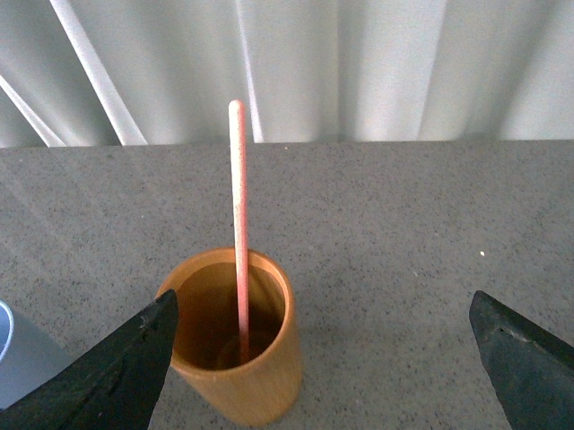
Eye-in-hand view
- Test item: indicate whether the cup at (254, 391) is located left or right of the gripper.
= left
- Advance the TCP 12 cm along its approach direction: would it remain short of the cup at (254, 391)? Write 1 for yes and 0 for no.
= 0
- Compute the up-down displacement of the cup at (254, 391) from the gripper's pointing axis in the tool frame. [centimeters] Round it.
= down by 12
